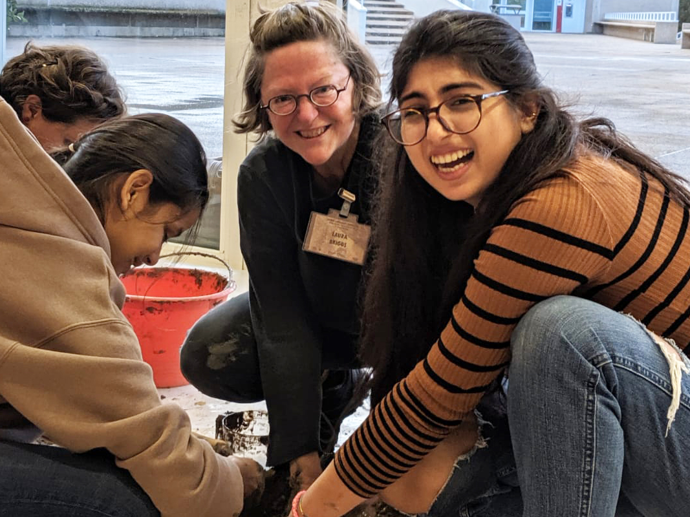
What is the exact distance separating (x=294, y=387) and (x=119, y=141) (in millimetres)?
622

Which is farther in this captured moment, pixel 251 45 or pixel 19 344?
pixel 251 45

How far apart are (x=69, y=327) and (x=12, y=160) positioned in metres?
0.25

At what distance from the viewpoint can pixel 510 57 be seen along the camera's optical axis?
1274mm

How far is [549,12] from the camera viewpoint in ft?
8.35

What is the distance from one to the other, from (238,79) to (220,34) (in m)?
0.27

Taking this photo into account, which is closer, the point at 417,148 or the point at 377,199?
the point at 417,148

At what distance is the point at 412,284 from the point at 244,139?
1857 mm

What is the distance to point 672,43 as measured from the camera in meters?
2.51

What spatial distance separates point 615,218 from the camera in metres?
1.18

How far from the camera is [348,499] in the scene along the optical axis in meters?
1.35

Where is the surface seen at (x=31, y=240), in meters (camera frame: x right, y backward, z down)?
(-0.44, -1.16, -0.03)

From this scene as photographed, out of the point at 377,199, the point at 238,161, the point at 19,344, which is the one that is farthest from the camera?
the point at 238,161

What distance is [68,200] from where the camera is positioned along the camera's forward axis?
1194mm

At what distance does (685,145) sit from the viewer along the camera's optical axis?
8.30 ft

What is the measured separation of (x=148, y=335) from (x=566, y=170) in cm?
136

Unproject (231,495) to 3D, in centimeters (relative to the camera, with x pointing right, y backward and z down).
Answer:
(-19, -138, 40)

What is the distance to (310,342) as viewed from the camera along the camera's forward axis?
1.73 metres

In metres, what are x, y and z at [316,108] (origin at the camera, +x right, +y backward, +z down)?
(-0.06, -1.64, -0.30)

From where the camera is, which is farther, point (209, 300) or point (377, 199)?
point (209, 300)

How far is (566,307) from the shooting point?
1.17m

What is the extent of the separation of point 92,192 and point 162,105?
7.91 feet

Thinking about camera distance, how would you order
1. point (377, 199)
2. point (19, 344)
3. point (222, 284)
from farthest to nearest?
point (222, 284) → point (377, 199) → point (19, 344)
